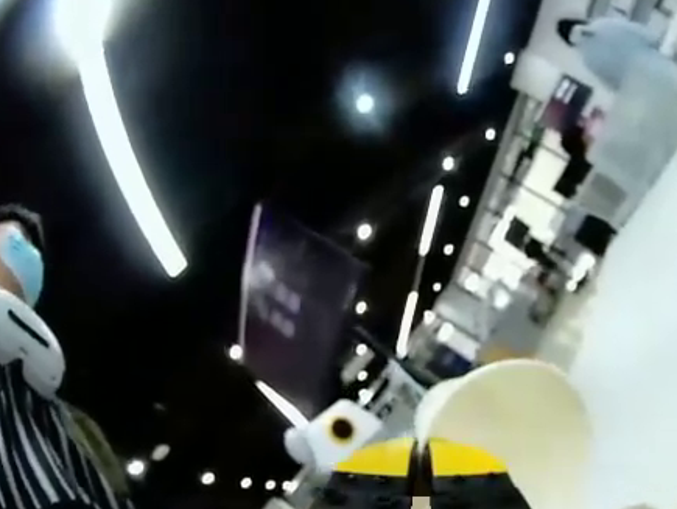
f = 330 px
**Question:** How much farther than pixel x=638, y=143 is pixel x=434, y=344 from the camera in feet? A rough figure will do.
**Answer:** ~16 ft

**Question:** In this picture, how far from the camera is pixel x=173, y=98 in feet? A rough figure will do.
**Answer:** ~6 ft

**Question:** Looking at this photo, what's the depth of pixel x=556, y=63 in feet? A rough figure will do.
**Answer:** ~11 ft

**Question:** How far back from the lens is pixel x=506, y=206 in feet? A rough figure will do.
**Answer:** ~17 ft

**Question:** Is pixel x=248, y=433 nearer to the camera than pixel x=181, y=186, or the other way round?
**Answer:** Pixel x=181, y=186

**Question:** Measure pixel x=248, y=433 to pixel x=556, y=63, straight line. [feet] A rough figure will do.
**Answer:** ~22 ft

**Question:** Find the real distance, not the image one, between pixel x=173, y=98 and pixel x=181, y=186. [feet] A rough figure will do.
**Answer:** ~2 ft

